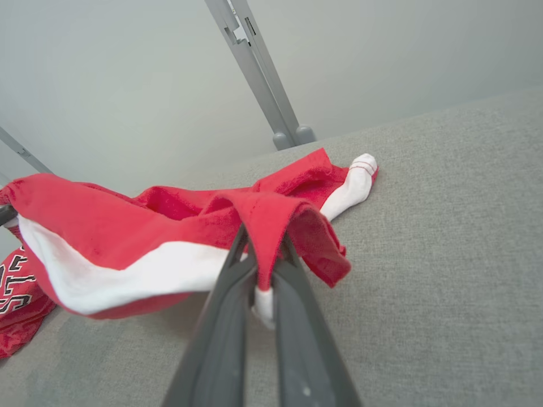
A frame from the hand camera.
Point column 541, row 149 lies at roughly 0.236 metres from the camera.
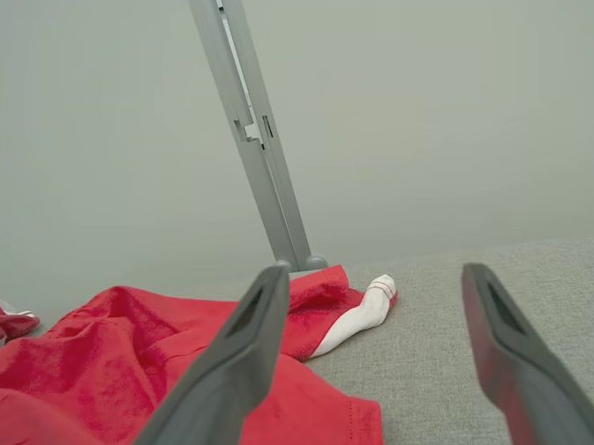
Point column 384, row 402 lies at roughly 0.273 metres from the camera.
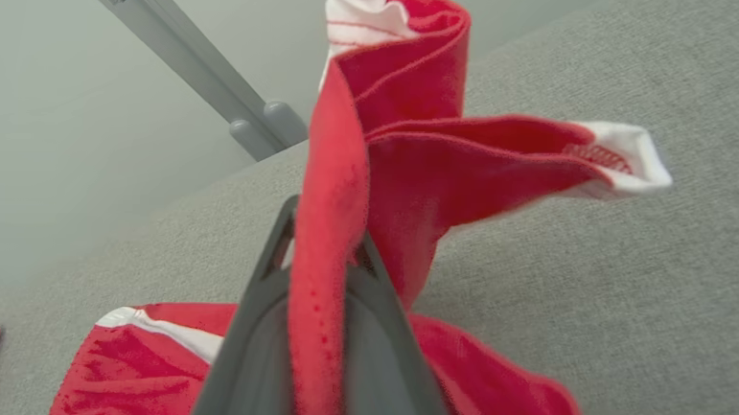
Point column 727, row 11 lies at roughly 0.288 metres from the camera.
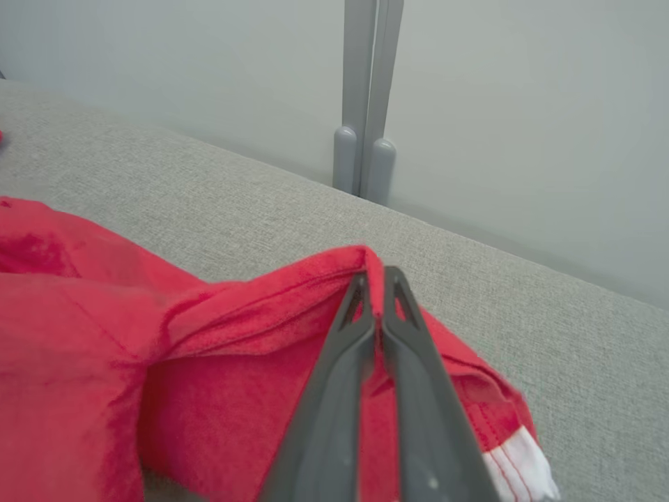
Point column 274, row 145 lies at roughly 0.656 metres from the camera.
